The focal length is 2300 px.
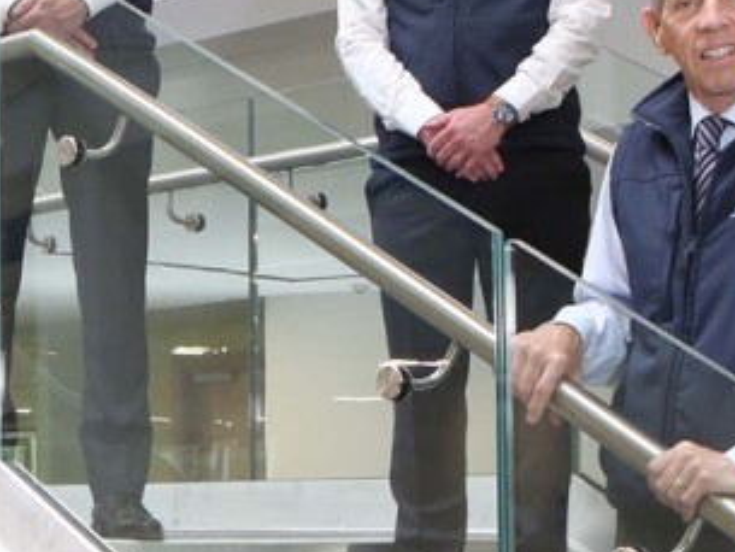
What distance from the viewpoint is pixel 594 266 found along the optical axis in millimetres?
3194

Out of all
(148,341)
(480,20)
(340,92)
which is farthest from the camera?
(340,92)

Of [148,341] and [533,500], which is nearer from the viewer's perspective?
[533,500]

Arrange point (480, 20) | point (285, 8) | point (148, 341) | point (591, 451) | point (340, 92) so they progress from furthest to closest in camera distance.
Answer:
point (285, 8)
point (340, 92)
point (480, 20)
point (148, 341)
point (591, 451)

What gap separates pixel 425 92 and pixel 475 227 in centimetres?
116

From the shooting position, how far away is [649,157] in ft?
10.2

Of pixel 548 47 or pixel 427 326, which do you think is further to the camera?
pixel 548 47

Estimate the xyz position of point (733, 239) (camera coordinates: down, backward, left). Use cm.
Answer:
(-5, -296, -46)

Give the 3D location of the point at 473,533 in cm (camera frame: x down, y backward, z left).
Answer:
(33, -294, -13)

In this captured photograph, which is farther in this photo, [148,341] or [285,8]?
[285,8]

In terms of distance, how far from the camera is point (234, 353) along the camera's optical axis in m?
3.56

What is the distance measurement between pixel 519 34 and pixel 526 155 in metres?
0.24

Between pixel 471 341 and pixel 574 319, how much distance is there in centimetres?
19

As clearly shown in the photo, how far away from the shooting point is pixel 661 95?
3.11m

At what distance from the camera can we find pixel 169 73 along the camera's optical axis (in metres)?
3.52

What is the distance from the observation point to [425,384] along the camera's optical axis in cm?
303

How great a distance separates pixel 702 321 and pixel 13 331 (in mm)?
1168

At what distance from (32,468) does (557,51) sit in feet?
3.87

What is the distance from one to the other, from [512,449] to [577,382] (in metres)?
0.12

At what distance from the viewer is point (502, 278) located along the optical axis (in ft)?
9.48

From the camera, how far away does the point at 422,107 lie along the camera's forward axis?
4.03 meters

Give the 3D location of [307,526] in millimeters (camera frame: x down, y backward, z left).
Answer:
(361, -3334, 87)

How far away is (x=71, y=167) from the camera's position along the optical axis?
360 centimetres
